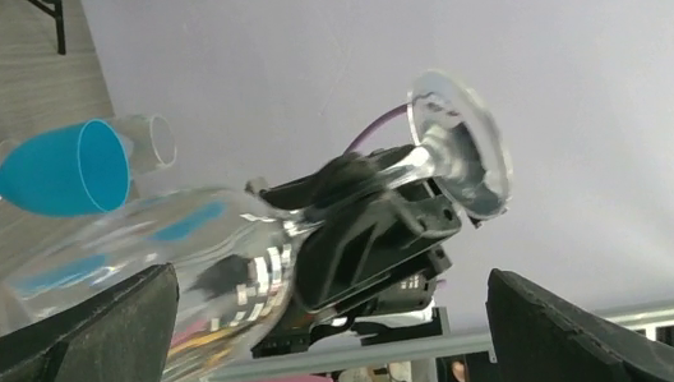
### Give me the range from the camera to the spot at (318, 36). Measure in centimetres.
Estimated at 83.6 centimetres.

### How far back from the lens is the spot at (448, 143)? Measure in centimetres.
Close to 22.5 centimetres.

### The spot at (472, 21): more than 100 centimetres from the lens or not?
Nope.

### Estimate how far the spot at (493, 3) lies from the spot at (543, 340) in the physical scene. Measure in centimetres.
I'd say 79.3 centimetres.

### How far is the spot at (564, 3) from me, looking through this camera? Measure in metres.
Close to 0.805 metres.

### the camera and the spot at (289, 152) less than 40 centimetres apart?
Nope.

